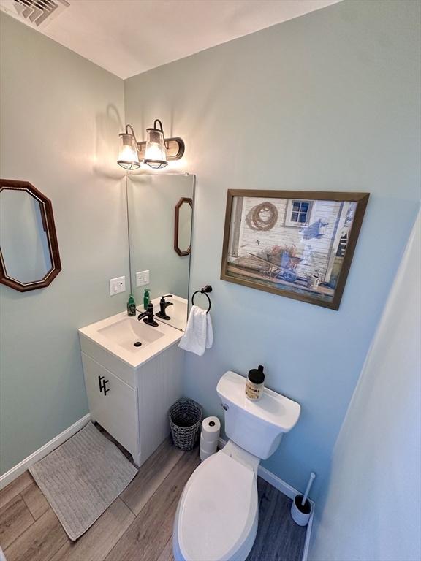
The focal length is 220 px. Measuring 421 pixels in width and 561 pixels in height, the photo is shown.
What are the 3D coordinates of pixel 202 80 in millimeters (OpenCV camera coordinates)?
(-41, -1056, 1179)

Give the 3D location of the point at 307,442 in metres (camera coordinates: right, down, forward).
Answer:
(0.56, 0.94, 1.29)

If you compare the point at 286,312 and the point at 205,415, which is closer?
the point at 286,312

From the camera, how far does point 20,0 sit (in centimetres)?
89

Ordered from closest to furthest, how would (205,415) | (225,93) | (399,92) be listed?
1. (399,92)
2. (225,93)
3. (205,415)

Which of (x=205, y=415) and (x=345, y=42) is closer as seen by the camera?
(x=345, y=42)

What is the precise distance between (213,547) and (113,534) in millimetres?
711

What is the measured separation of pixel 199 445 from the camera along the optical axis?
174 cm

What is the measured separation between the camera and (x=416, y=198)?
2.73 feet

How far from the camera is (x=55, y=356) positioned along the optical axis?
4.88ft

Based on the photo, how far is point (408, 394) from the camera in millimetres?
586

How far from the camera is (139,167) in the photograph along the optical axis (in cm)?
150

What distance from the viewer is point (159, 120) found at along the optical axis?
1369mm

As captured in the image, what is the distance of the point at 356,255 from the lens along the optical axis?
38.1 inches

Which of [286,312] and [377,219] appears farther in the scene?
[286,312]

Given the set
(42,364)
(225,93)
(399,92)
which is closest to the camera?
(399,92)

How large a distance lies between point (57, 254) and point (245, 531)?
66.5 inches

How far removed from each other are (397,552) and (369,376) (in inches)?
23.7

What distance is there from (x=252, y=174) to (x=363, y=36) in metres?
0.59

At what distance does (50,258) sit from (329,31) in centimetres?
171

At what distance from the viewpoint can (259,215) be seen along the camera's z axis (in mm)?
1161

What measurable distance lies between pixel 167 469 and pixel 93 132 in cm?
229

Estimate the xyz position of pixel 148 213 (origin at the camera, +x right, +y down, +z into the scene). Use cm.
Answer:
(-45, -49, 162)
